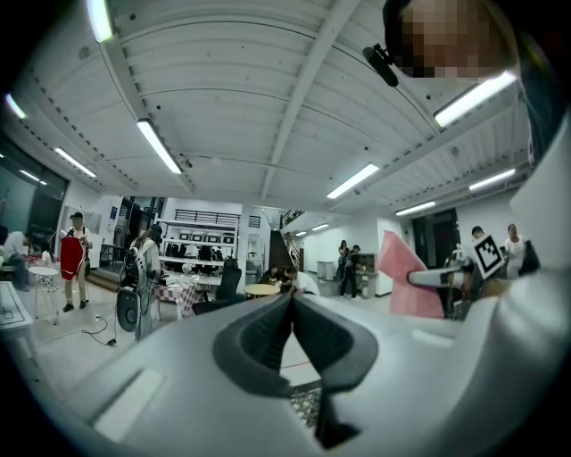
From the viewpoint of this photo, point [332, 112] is 128.5 centimetres away.
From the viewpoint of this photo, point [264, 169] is 246.9 centimetres away.
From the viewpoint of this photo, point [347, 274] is 387.5 centimetres away.
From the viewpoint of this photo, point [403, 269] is 20.8 centimetres away.
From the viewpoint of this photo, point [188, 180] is 266.6 centimetres away.
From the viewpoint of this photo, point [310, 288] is 251.7 centimetres away.
